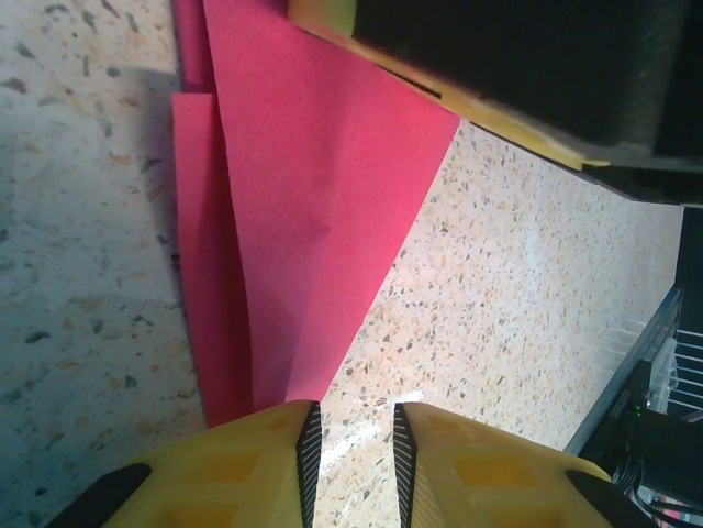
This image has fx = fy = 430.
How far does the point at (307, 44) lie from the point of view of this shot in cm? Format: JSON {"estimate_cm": 8.9}
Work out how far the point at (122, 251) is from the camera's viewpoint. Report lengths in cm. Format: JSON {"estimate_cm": 7.3}
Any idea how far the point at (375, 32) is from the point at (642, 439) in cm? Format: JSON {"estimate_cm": 40.8}
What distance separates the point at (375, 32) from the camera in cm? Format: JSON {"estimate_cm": 5.2}
